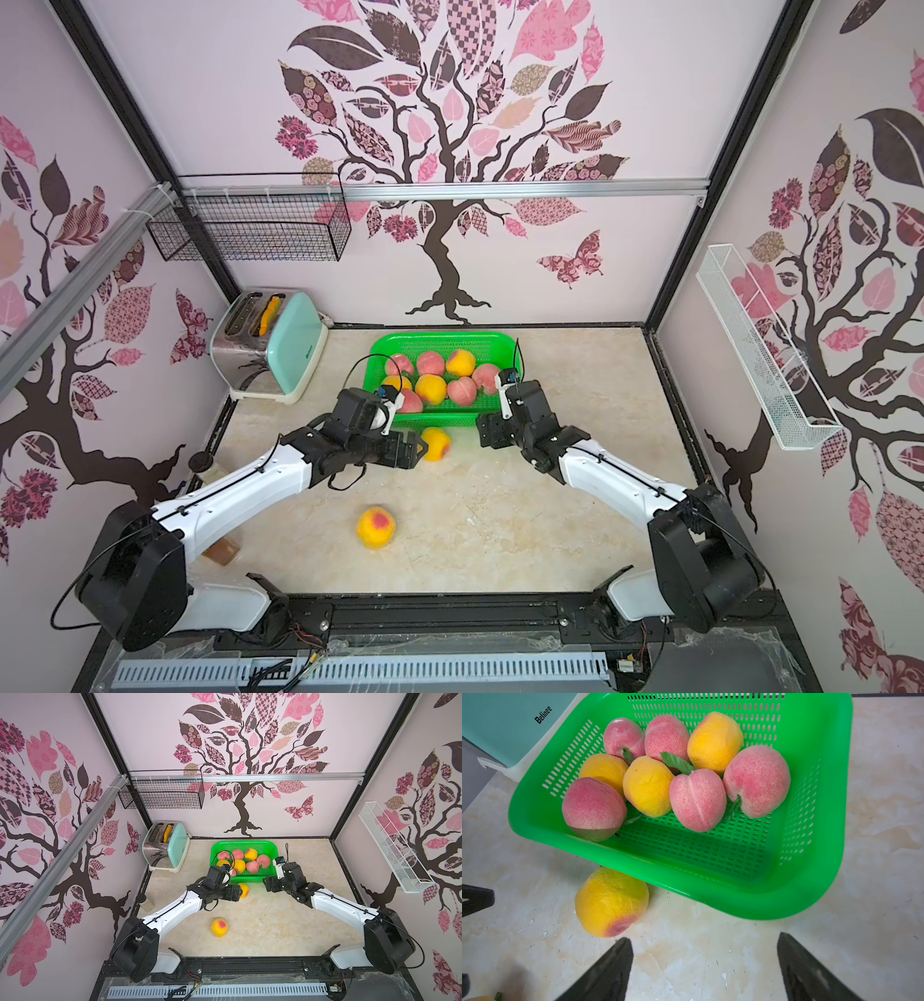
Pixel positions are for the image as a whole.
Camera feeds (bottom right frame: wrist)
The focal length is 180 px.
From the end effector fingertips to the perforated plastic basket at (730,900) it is 4.7 centimetres.
